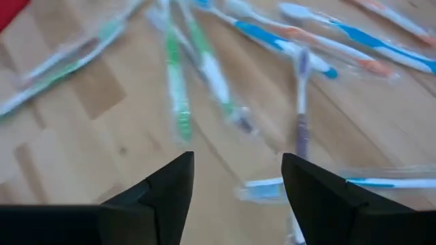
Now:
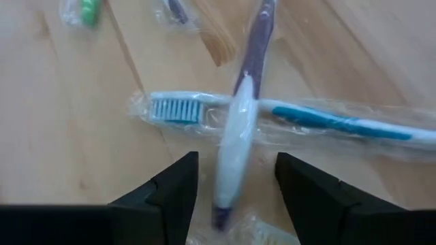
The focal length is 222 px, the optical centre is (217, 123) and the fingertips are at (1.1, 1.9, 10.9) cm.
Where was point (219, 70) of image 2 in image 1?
[277, 156]
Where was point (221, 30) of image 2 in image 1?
[274, 134]
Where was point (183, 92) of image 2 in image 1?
[265, 180]
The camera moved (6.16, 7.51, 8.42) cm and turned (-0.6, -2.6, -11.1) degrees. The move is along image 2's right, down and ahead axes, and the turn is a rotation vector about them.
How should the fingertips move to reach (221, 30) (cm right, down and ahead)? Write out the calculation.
Match in image 1: (274, 134)
Lens distortion: small
With the camera's turn undone = (274, 134) rotated by (0.6, 2.6, 11.1) degrees = (282, 144)
Parallax in y = 144 - 30 = 114 px
Pixels from centre = 144 - 123 = 21 px
Depth = (focal length × move down - pixels from centre × move ahead) / parallax = (222 × 7.51 - 21 × 8.42) / 114 = (1667.22 - 176.82) / 114 = 1490.4 / 114 = 13.1 cm
Right of the camera = (x - centre x) × depth / focal length = (221 - 217) × 13.1 / 222 = 0.2 cm
Down from the camera = (y - centre y) × depth / focal length = (30 - 123) × 13.1 / 222 = -5.5 cm
From the fingertips = (right, down, depth) - fingertips = (0.2, -5.5, 13.1) - (1.1, 1.9, 10.9) = (-0.9, -7.4, 2.2) cm
Between the fingers? no
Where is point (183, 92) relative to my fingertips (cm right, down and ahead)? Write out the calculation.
Match in image 1: (265, 180)
Lens distortion: small
With the camera's turn undone = (265, 180) rotated by (0.6, 2.6, 11.1) degrees = (264, 187)
Parallax in y = 187 - 92 = 95 px
Pixels from centre = 187 - 123 = 64 px
Depth = (focal length × move down - pixels from centre × move ahead) / parallax = (222 × 7.51 - 64 × 8.42) / 95 = (1667.22 - 538.88) / 95 = 1128.34 / 95 = 11.9 cm
Right of the camera = (x - centre x) × depth / focal length = (183 - 217) × 11.9 / 222 = -1.8 cm
Down from the camera = (y - centre y) × depth / focal length = (92 - 123) × 11.9 / 222 = -1.7 cm
From the fingertips = (right, down, depth) - fingertips = (-1.8, -1.7, 11.9) - (1.1, 1.9, 10.9) = (-2.9, -3.6, 1.0) cm
Between the fingers? no
